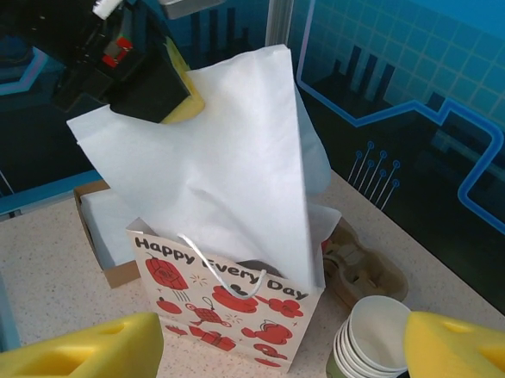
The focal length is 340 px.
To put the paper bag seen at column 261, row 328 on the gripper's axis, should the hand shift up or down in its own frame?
Go down.

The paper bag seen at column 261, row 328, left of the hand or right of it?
Confirmed: left.

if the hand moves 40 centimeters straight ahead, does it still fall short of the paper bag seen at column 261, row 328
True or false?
False.

